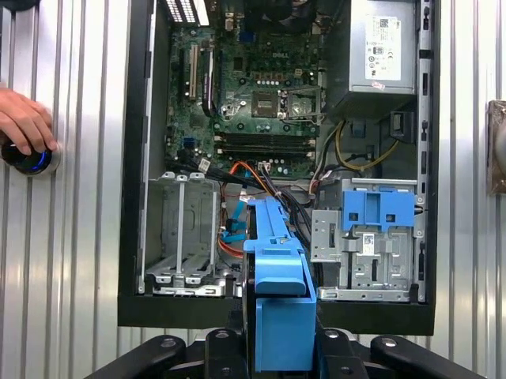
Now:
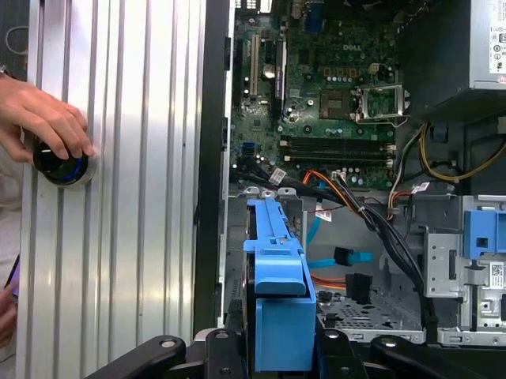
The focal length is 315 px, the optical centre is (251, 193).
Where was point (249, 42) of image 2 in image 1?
[190, 51]
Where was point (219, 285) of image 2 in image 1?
[140, 250]
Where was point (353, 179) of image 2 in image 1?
[279, 169]
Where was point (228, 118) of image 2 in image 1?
[148, 117]
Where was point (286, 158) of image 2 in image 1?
[219, 151]
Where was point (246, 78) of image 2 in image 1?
[187, 82]
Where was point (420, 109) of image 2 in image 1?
[330, 108]
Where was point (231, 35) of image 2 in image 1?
[151, 49]
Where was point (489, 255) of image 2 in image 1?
[362, 227]
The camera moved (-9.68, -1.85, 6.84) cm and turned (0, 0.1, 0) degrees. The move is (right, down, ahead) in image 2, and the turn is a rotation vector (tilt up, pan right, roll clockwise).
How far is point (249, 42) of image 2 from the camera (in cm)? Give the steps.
Match in image 1: (190, 51)
Lens distortion: small
Corrected for the turn = (190, 51) rotated by (0, -0.1, 0) degrees = (189, 51)
Disparity in x = 189 − 249 = -60 px
Pixels from centre = 189 − 251 = -62 px
Depth = (focal length × move right − pixels from centre × move ahead) / disparity = (315 × (-9.68) − (-62) × 6.84) / (-60) = (-3049.2 − (-424.08)) / (-60) = -2625.12 / (-60) = 43.8 cm
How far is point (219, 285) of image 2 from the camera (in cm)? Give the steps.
Match in image 1: (140, 250)
Lens distortion: small
Corrected for the turn = (140, 250) rotated by (0, -0.1, 0) degrees = (139, 250)
Disparity in x = 139 − 219 = -80 px
Pixels from centre = 139 − 251 = -112 px
Depth = (focal length × move right − pixels from centre × move ahead) / disparity = (315 × (-9.68) − (-112) × 6.84) / (-80) = (-3049.2 − (-766.08)) / (-80) = -2283.12 / (-80) = 28.5 cm
